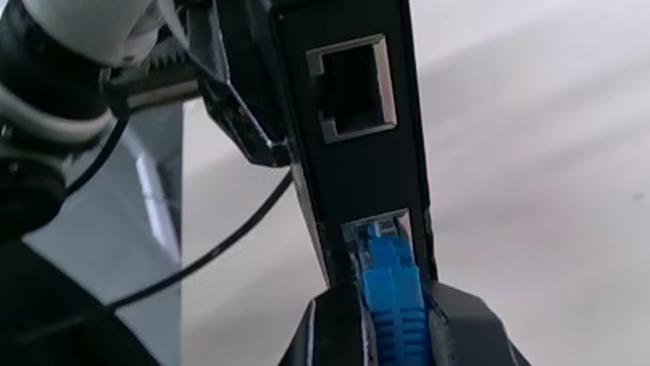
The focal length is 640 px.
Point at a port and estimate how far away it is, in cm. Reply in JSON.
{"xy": [350, 71], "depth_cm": 10.3}
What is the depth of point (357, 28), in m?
0.10
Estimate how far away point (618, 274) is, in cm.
26.2
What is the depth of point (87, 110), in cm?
26.8
